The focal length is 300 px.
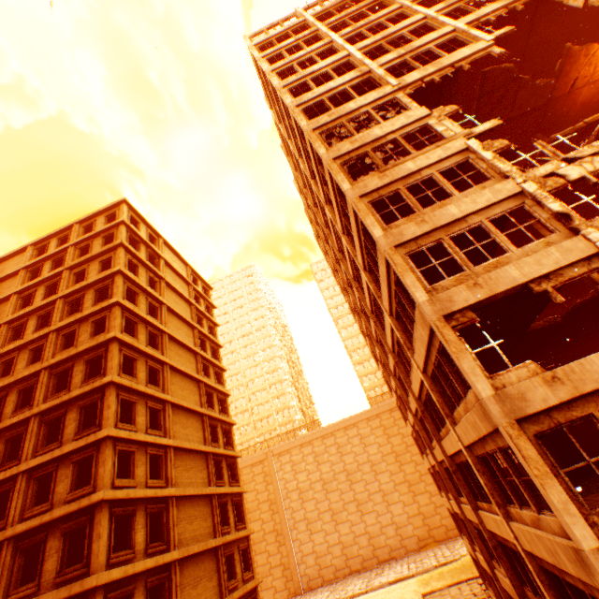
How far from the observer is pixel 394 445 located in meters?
46.4

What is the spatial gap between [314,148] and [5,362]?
25.7 metres

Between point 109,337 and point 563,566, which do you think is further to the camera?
point 109,337

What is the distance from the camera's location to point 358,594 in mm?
31609

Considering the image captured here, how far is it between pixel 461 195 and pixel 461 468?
12.7m

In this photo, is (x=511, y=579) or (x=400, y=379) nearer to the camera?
(x=511, y=579)

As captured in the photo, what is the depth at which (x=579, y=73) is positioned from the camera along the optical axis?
699 inches

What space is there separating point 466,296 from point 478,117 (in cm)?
1558

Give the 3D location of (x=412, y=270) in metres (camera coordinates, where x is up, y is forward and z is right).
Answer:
(0.93, 9.79, 3.69)

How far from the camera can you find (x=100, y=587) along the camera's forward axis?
41.0 feet

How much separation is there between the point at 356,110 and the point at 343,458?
47558 mm

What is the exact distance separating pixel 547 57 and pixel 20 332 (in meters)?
43.1

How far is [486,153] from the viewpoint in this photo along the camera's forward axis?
1117 cm

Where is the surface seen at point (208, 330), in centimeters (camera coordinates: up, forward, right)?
(-357, 3406, -1038)

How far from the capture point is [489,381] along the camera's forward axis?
24.8 ft

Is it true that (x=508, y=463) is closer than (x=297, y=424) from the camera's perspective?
Yes

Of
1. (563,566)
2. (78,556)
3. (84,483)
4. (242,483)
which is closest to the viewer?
(563,566)

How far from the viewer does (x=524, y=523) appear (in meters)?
8.59

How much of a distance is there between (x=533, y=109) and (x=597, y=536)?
75.1 ft

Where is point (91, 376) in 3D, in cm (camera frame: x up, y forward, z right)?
(-559, 2169, -1508)

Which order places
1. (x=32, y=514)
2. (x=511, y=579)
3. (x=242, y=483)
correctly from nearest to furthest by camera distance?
(x=511, y=579)
(x=32, y=514)
(x=242, y=483)

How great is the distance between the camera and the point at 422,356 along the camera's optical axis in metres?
11.4

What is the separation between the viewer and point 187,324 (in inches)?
1178
